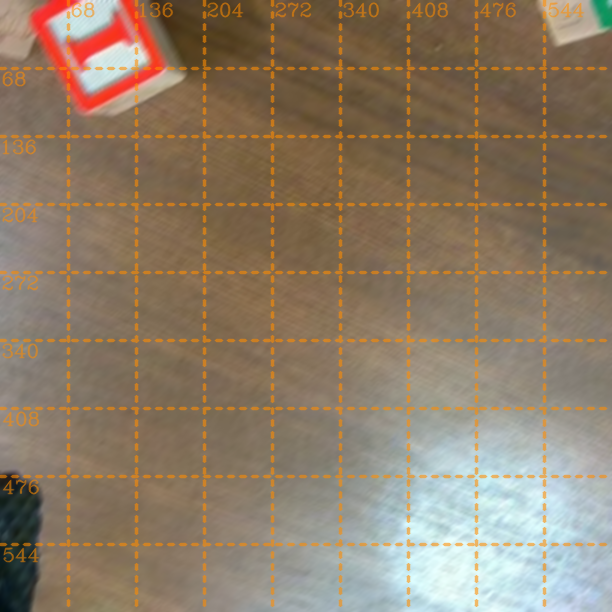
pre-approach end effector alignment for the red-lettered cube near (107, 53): Left by 2.3 in, then up by 2.7 in
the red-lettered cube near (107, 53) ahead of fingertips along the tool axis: 4.1 in
